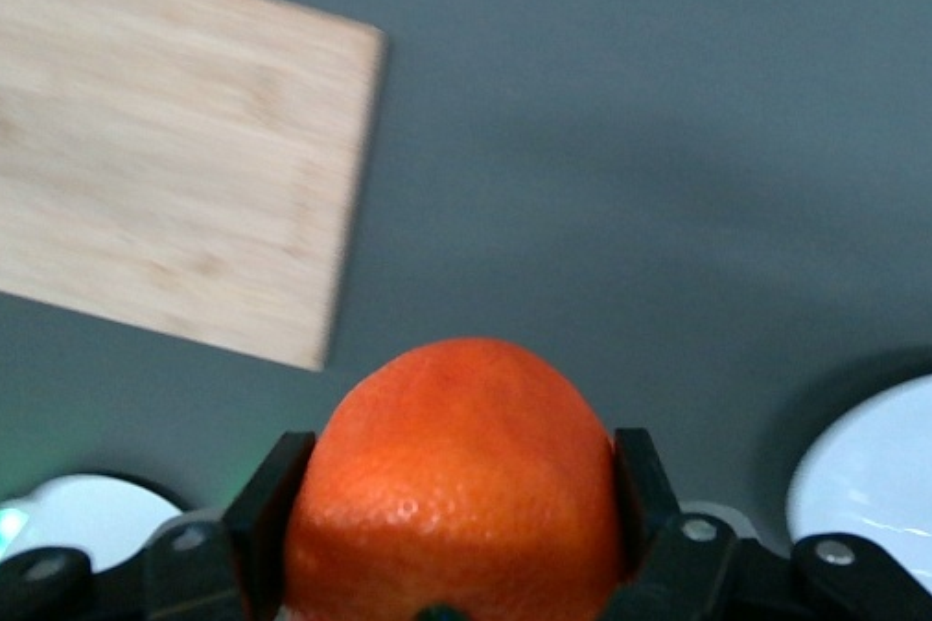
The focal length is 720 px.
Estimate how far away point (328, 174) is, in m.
0.426
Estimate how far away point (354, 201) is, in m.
0.444
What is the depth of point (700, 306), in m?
0.468
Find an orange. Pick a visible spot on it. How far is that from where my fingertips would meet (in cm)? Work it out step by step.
Where the fingertips would meet: pixel (467, 491), depth ≈ 16.4 cm
Orange: pixel (454, 498), depth ≈ 11.7 cm
Ahead = object depth - fingertip depth = 11.7 - 16.4 = -4.7 cm
Right of the fingertips ≈ 0.1 cm
Down from the fingertips ≈ -1.7 cm
Distance = sqrt(ahead^2 + right^2 + down^2) = sqrt((-4.7)^2 + 0.1^2 + (-1.7)^2) = 5.0 cm
